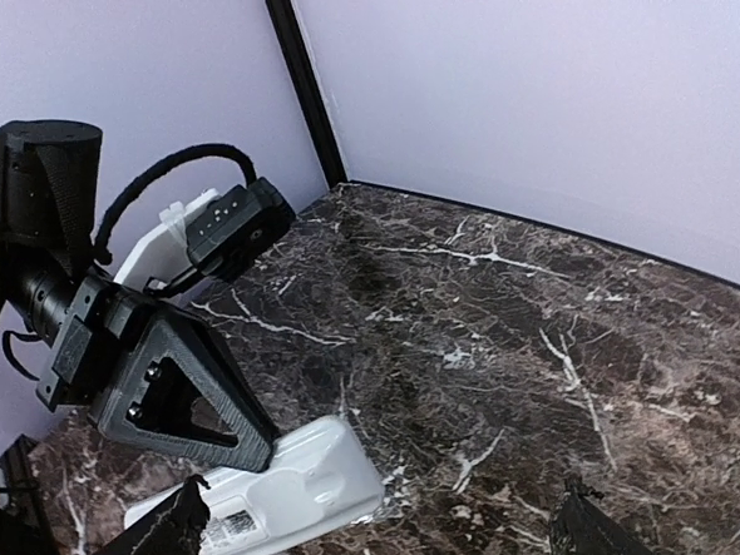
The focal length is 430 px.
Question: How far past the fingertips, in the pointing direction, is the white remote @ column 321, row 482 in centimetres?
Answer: 5.8

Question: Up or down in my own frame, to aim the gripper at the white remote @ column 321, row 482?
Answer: down

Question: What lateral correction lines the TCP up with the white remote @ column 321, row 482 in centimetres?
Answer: 2.3 left

